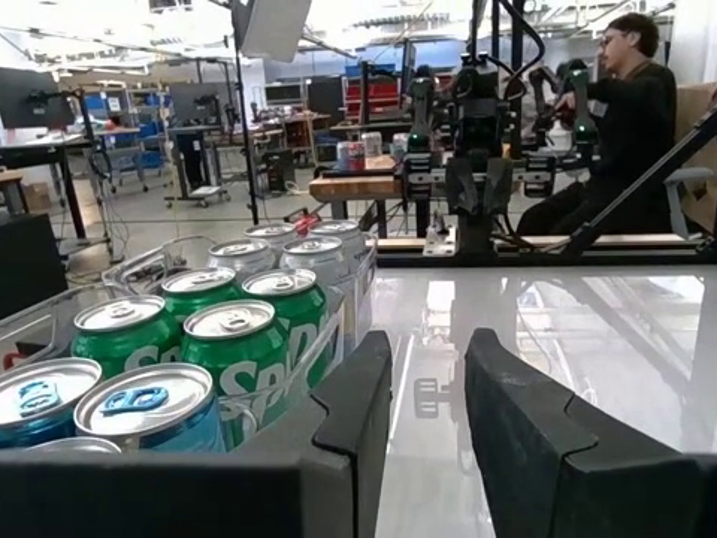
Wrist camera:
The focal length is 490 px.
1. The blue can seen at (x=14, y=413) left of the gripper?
yes
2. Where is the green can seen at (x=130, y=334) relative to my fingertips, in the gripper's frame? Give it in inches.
left: 6.7 inches, then down: 3.2 inches, then forward: 6.7 inches
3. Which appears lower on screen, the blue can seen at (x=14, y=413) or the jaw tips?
the blue can seen at (x=14, y=413)
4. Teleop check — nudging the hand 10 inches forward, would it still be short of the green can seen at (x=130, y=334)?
no
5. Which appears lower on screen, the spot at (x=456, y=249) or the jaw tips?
the jaw tips
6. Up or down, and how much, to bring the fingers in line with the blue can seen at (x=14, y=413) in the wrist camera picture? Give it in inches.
down: 2.4 inches
